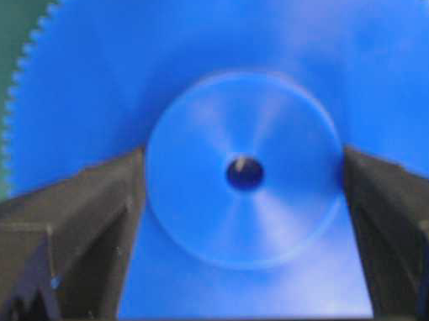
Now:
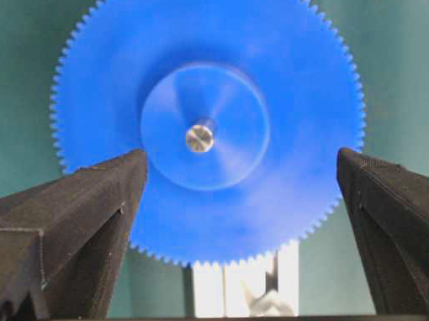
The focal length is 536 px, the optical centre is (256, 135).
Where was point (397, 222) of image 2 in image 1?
on the gripper
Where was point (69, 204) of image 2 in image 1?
on the gripper
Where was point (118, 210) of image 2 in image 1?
on the gripper
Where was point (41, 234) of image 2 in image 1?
on the gripper
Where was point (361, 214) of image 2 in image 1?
on the gripper
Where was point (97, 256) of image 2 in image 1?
on the gripper
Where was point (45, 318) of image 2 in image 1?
on the gripper
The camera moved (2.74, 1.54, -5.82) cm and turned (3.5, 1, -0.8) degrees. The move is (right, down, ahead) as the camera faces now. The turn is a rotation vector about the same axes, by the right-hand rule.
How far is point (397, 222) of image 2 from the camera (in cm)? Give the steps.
Match in image 1: it moves with the camera, so can't triangulate
Depth by eye ≈ 11.4 cm
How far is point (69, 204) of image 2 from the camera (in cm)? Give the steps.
Match in image 1: it moves with the camera, so can't triangulate
Depth by eye ≈ 11.3 cm
